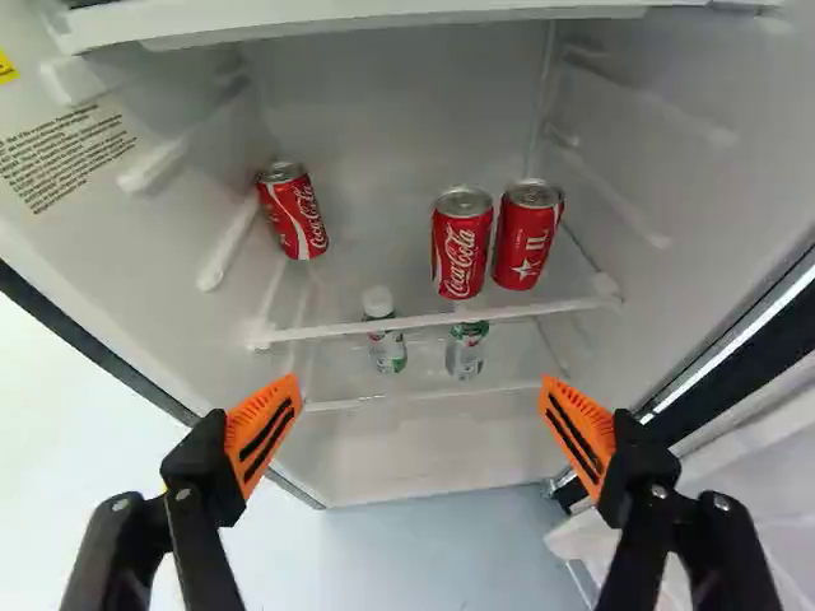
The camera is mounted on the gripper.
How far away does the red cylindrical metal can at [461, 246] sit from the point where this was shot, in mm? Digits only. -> 281
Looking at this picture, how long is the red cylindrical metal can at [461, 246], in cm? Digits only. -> 11.1
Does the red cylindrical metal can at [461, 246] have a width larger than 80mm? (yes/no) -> no
